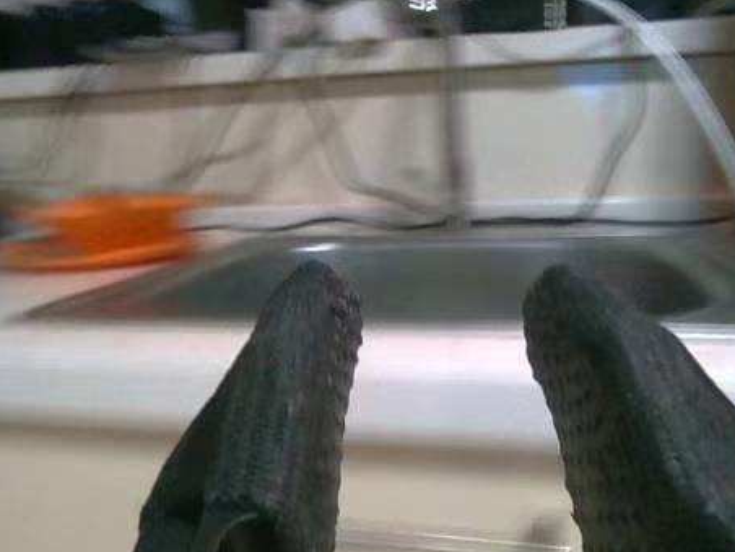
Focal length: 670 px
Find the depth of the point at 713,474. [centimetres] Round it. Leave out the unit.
6
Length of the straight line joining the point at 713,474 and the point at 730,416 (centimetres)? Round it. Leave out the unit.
1
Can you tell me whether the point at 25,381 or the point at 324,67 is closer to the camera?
point at 25,381
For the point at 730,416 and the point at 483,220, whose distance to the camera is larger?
point at 483,220
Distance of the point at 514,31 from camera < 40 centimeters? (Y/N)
N
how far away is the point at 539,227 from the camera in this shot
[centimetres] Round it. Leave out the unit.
80
